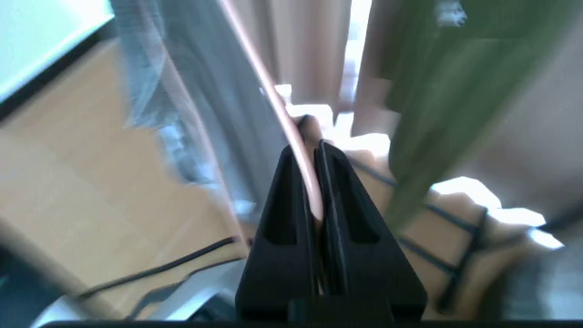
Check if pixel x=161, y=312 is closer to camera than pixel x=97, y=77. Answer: yes
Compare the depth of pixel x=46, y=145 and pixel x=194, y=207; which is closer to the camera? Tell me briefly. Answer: Pixel x=194, y=207 is closer.
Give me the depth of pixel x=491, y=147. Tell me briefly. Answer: Around 809 mm.
